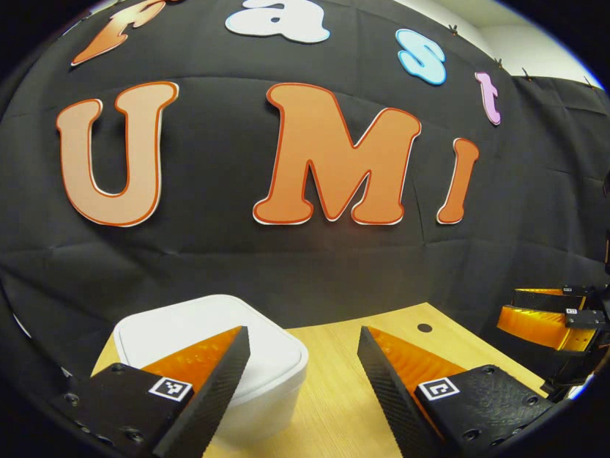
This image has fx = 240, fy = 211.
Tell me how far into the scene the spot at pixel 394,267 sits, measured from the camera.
Approximately 25.8 inches
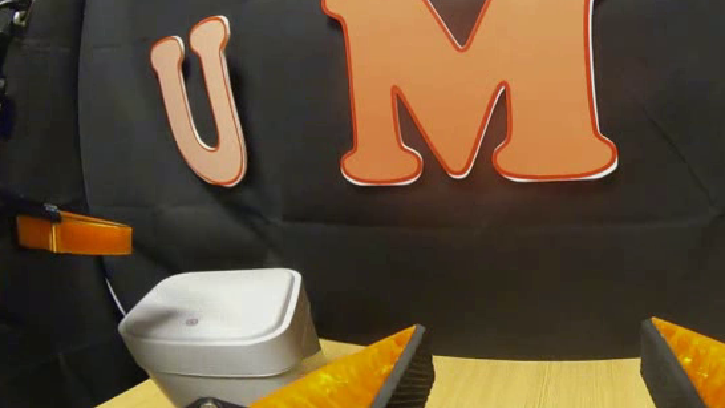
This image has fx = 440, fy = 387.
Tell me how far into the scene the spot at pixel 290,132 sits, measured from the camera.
Approximately 29.1 inches
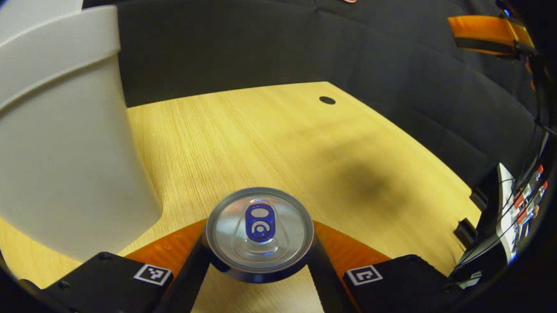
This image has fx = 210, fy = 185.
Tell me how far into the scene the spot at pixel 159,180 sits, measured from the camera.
Approximately 12.2 inches
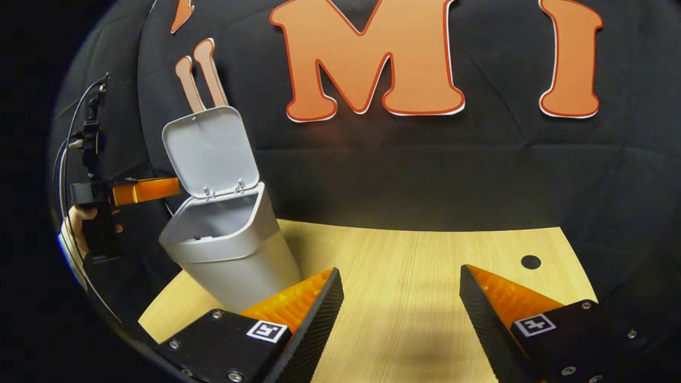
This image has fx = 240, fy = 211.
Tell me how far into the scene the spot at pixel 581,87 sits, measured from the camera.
Approximately 11.0 inches
